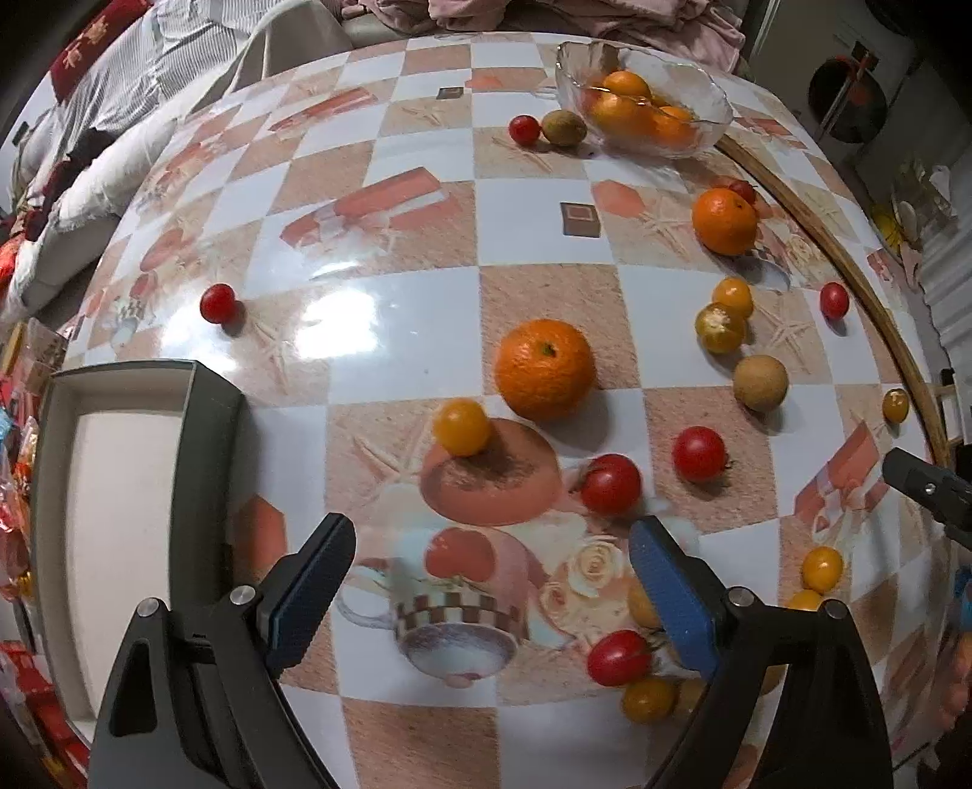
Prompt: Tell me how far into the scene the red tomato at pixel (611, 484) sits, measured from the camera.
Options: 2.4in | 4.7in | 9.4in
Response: 4.7in

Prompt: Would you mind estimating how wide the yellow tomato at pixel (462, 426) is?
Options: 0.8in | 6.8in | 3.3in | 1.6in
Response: 0.8in

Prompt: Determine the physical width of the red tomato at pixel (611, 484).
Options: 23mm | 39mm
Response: 23mm

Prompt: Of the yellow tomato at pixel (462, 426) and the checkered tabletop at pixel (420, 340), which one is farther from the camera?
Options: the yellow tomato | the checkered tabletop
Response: the checkered tabletop

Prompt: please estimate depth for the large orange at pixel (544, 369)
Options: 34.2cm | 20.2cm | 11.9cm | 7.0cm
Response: 11.9cm

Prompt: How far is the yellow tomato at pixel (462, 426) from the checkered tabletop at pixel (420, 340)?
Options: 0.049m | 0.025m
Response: 0.049m

